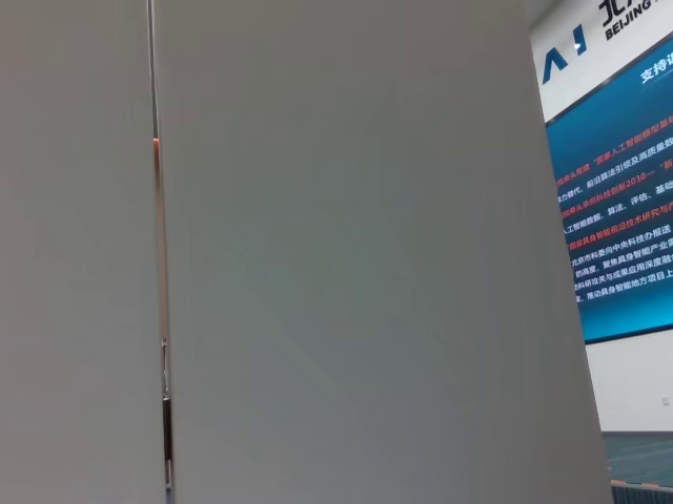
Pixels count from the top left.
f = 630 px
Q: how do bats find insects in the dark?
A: Most insect-eating bats use echolocation, making high-pitched calls and listening for the echoes.
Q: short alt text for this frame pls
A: Grey panels blocking most of an indoor view
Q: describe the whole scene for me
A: Two large plain grey panels fill most of the view, with a narrow vertical gap between them. Past the right edge there's a white wall with part of a sign and a blue display showing white and red Chinese text.
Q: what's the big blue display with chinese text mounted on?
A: It's on a white wall, below some dark lettering.
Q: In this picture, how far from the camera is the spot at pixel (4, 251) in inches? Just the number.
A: 16.5
